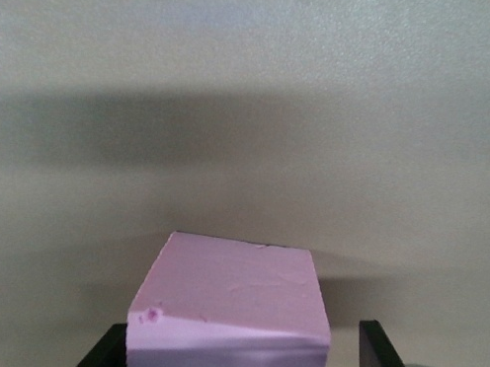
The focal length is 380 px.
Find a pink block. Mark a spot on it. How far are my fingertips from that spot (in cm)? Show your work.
Where the fingertips would meet: pixel (247, 327), depth ≈ 16.4 cm
Pink block: pixel (227, 339), depth ≈ 11.2 cm
Forward = object depth − fingertip depth = 11.2 − 16.4 = -5.2 cm
Right of the fingertips ≈ -0.3 cm
Down from the fingertips ≈ -1.5 cm
Distance = √(forward² + right² + down²) = √((-5.2)² + (-0.3)² + (-1.5)²) = 5.4 cm
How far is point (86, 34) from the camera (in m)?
0.142
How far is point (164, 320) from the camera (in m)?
0.111
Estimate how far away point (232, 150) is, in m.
0.155
